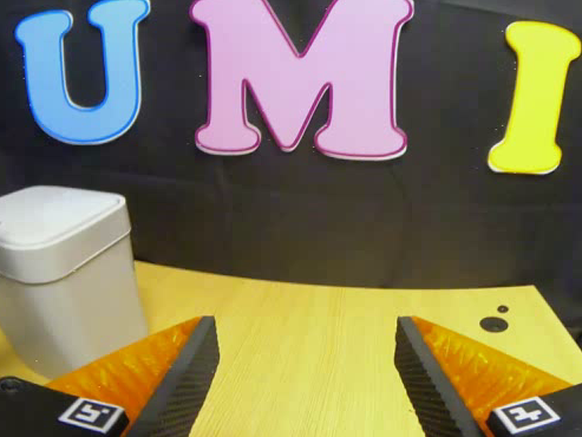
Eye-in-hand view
please estimate depth for the spot at pixel (449,279)
Measure in mm. -> 710
Where in the image can you see the bin? -> (46,267)
What is the distance between the camera and the spot at pixel (406,115) in mm? -> 563
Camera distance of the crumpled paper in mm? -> not in view
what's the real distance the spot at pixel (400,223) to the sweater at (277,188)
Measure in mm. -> not in frame
